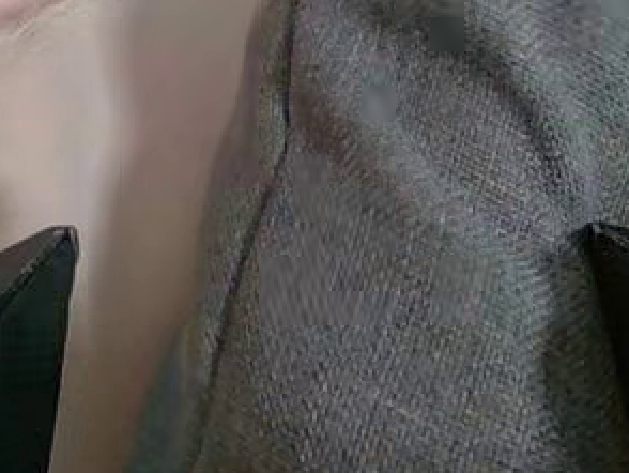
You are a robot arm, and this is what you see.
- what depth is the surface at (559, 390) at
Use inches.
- 3.9 in, roughly.
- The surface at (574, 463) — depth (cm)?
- The camera is 9.6 cm from the surface at (574, 463).
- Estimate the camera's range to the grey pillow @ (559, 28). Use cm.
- The depth is 11.0 cm.
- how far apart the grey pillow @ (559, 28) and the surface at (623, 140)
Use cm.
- Straight line: 1.6 cm.
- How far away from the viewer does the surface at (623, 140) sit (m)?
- Roughly 0.112 m.
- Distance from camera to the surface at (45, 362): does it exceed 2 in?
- yes
